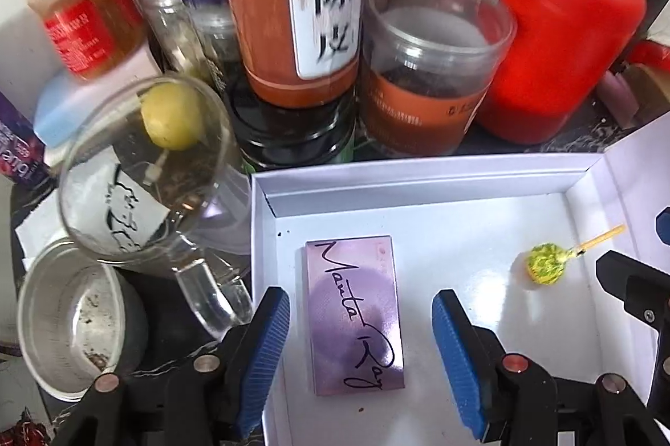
[request] Based on the image, is the purple box located at (353, 314) less than 2 cm across?
(1) No
(2) Yes
[reply] 1
[request] left or right: which way does the purple box located at (353, 314) go to reach the metal bowl located at (81, 319)?
(1) right
(2) left
[reply] 2
